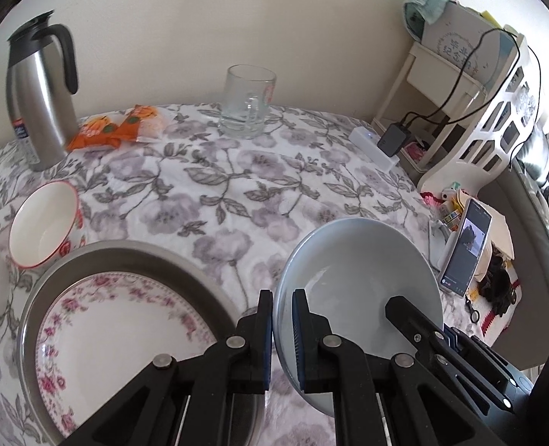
Which one is closer up, point (392, 76) or point (178, 90)?
Answer: Point (178, 90).
How much distance separates the camera from point (293, 163)?
Answer: 36.6 cm.
What is the distance between the camera and point (253, 363)?
Answer: 6.9 cm.
Work out how far point (237, 314) is from point (253, 363).
Answer: 10.5 cm.
